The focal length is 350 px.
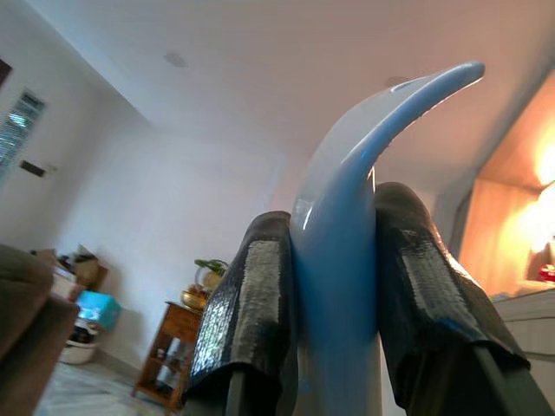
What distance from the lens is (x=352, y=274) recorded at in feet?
0.239

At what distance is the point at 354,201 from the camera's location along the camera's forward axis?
0.228 feet

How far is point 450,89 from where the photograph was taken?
0.217 ft

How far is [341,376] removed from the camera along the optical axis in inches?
3.27

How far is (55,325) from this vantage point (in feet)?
2.907

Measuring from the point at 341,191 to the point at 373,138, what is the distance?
12 mm

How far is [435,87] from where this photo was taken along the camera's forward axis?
0.215 feet

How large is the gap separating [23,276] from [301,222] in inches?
39.54

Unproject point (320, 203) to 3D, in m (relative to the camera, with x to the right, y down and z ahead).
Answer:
(0.009, 0.000, 0.071)

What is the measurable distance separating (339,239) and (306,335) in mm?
26

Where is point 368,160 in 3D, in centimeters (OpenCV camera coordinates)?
(1.8, -0.8, 6.8)

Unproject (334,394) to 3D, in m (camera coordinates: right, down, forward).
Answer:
(0.014, 0.047, 0.085)

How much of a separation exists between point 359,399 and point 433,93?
72 mm

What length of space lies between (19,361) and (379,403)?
1.024m

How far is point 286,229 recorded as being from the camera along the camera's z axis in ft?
0.264

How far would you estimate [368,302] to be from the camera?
0.250 ft

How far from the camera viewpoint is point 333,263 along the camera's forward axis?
0.072 metres
